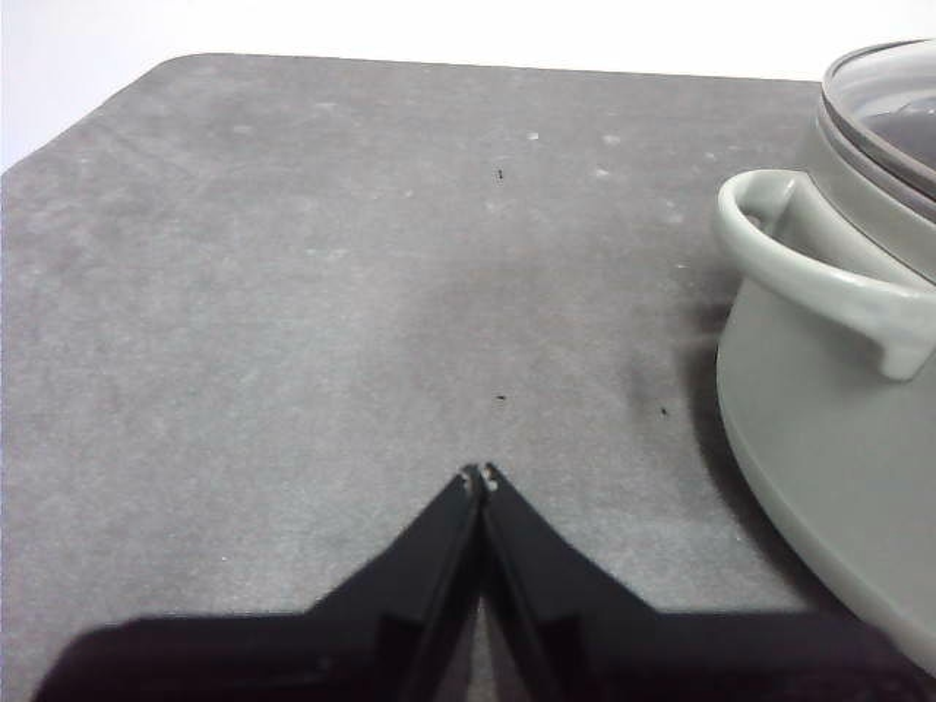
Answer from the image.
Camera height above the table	20.3 centimeters
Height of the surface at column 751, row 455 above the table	3.5 centimeters
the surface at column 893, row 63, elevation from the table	13.8 centimeters
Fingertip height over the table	10.0 centimeters
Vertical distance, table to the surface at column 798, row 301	11.3 centimeters
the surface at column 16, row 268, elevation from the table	0.0 centimeters
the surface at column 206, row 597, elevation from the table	0.0 centimeters
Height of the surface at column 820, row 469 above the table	5.6 centimeters
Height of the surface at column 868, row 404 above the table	8.6 centimeters
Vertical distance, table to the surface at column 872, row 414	8.4 centimeters
